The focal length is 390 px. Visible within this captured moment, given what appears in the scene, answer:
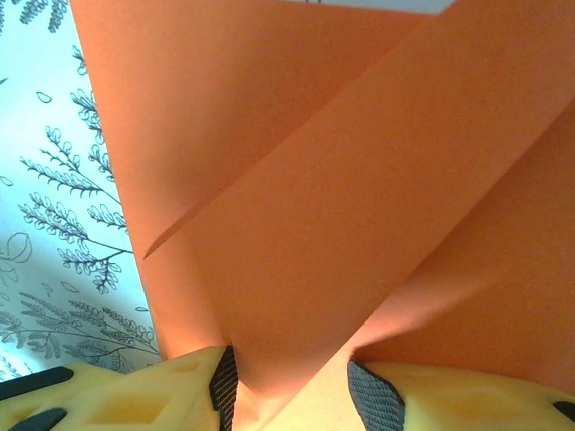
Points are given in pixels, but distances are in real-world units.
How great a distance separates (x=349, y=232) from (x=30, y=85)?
0.249 feet

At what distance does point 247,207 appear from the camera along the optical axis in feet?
0.237

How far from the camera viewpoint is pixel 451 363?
7.4 centimetres

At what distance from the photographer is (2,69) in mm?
87

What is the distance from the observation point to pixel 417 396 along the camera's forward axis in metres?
0.066

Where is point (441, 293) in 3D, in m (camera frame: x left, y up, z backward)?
(-0.026, -0.013, -0.066)

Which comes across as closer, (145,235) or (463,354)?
(463,354)

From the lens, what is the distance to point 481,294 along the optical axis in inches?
2.47

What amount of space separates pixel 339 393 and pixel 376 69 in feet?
0.236

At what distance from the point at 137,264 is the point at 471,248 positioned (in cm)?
7.9

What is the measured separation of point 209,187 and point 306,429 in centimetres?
7.1

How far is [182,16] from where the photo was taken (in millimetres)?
61

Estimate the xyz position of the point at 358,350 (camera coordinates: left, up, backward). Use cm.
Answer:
(-1.5, -2.8, -8.1)

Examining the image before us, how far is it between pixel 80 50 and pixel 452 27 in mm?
66

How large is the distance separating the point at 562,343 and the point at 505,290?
0.013 meters

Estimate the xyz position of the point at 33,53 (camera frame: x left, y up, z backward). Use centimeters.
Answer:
(5.2, 3.3, -8.1)

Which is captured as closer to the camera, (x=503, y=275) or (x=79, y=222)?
(x=503, y=275)

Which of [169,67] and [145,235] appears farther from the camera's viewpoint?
[145,235]

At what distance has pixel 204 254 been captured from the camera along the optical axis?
0.083 m

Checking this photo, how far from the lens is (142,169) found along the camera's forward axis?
8.1 cm

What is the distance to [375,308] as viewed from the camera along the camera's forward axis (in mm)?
72
